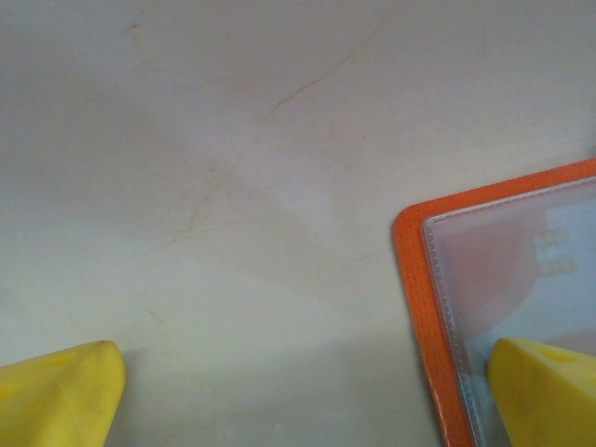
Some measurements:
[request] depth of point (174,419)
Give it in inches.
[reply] 4.0 inches
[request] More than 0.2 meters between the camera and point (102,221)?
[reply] no
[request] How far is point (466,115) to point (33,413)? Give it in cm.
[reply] 11.7 centimeters
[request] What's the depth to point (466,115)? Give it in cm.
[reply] 9.9 centimeters
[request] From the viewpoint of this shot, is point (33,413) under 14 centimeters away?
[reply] yes
